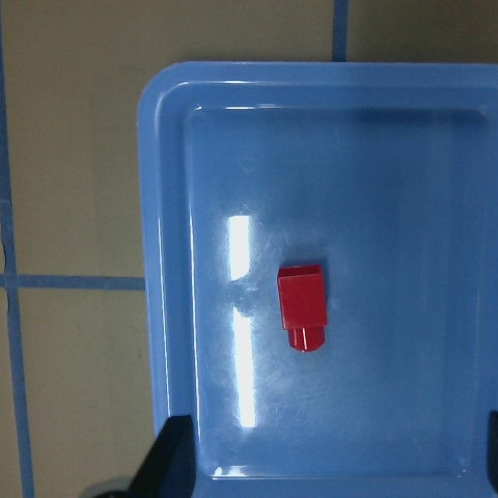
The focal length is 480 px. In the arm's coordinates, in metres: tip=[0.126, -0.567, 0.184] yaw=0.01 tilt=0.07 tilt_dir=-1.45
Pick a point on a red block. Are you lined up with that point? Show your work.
Red block: pixel (302, 307)
Going straight down, the gripper lands at: (317, 298)
Gap right in the image ~ -0.010 m
Gap up in the image ~ -0.006 m
Image right, in the arm's axes = (cos(yaw), sin(yaw)) = (cos(0.01), sin(0.01)) = (1.000, 0.010)
Image up, in the arm's axes = (-sin(yaw), cos(yaw)) = (-0.010, 1.000)
Move = gap right * image right + gap up * image up = -0.010 * (1.000, 0.010) + (-0.006) * (-0.010, 1.000) = (-0.010, -0.006) m
New position = tip + move = (0.126, -0.567) + (-0.010, -0.006) = (0.116, -0.573) m
Distance to move = sqrt((-0.010)**2 + (-0.006)**2) = 0.012 m
Lined up (within 0.02 m)? 0.012 < 0.02, so yes
